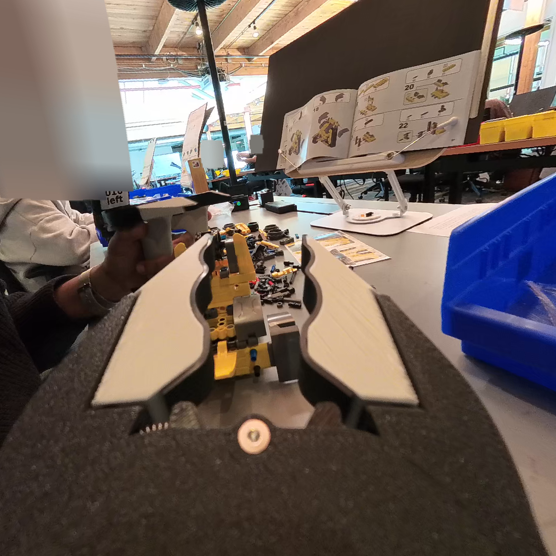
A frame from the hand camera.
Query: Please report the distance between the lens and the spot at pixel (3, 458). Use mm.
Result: 51 millimetres
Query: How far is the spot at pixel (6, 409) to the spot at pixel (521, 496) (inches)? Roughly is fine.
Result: 11 inches
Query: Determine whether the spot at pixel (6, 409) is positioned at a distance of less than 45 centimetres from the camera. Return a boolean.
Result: True
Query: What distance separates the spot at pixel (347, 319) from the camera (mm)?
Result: 86 millimetres
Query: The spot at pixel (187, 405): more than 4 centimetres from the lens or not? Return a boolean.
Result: True
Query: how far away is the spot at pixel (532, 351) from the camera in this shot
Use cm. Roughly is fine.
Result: 18 centimetres
